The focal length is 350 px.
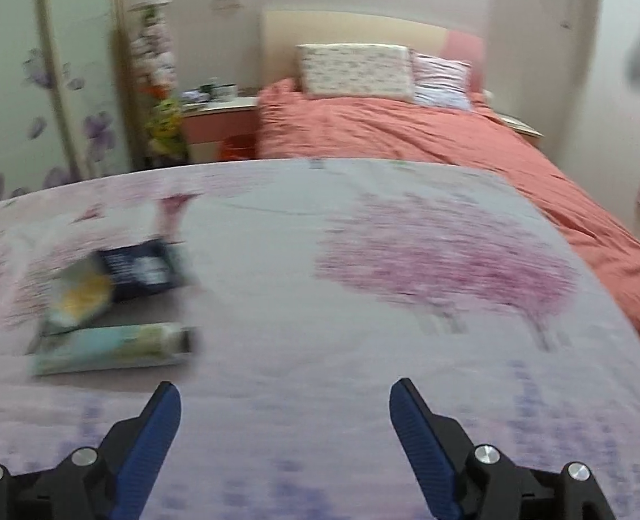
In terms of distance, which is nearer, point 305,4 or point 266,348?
point 266,348

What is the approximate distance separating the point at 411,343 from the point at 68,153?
1642mm

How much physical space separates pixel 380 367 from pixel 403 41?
2255 mm

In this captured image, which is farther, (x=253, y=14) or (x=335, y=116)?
(x=253, y=14)

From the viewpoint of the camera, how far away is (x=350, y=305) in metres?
0.228

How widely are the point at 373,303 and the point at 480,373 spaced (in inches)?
3.36

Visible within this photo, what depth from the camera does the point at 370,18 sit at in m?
1.752

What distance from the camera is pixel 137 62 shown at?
5.222ft

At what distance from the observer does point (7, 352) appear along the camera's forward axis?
0.165 metres

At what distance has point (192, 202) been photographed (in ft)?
1.072

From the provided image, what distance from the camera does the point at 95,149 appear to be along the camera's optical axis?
1448 mm

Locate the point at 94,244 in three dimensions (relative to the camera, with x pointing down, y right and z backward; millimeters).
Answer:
(-20, -203, -269)

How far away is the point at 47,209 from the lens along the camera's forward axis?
325mm

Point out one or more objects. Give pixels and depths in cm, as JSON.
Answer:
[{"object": "crumpled yellow-and-white wrapper", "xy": [80, 297], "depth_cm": 18.7}, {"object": "dark blue packet", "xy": [142, 270], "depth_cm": 20.4}, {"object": "pale green tube", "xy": [116, 351], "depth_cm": 16.1}]

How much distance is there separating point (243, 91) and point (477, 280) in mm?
2105

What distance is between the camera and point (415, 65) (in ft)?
6.135

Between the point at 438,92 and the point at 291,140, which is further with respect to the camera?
the point at 438,92

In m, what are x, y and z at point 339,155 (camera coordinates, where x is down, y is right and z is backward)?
(-0.342, 0.067, -1.111)
